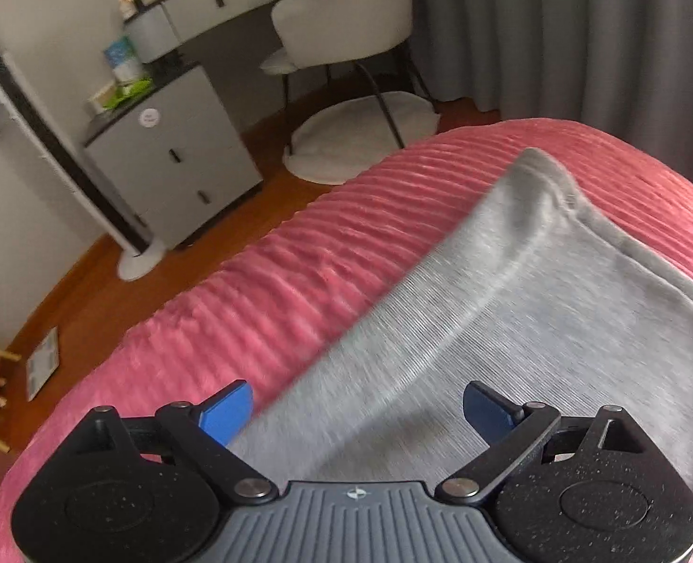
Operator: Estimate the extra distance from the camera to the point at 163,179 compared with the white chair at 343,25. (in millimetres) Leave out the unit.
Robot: 195
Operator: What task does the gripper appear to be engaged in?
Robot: The gripper appears to be handling or preparing to handle a piece of grey fabric on a bed.
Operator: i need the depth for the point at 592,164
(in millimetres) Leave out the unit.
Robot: 244
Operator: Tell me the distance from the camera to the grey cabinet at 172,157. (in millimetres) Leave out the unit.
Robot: 904
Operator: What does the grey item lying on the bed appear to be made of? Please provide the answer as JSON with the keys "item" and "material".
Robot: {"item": "grey item on the bed", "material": "fabric"}
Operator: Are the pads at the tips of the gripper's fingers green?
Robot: No, they are blue.
